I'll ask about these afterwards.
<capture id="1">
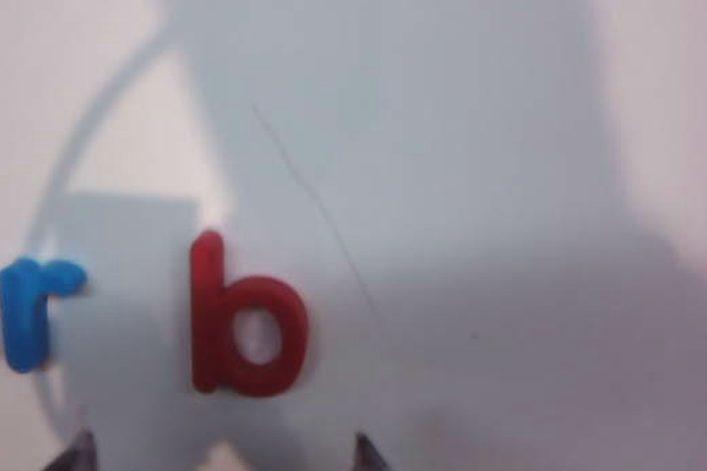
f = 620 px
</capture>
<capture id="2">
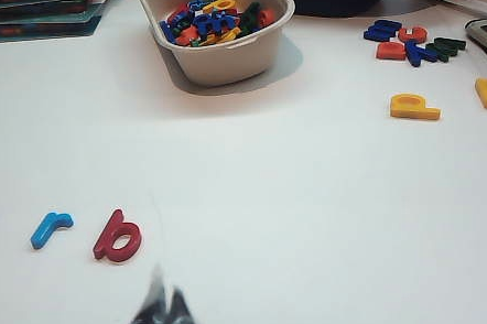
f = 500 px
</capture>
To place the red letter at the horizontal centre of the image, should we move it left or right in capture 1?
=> right
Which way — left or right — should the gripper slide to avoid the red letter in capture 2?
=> right
